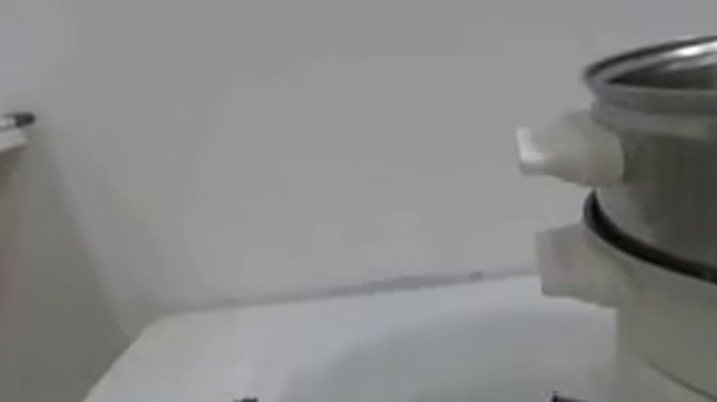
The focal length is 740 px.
* **the white handle at pixel (569, 149) distance from viewpoint:** 323 millimeters.
* **the white handle at pixel (569, 149) measured width:** 45 millimeters.
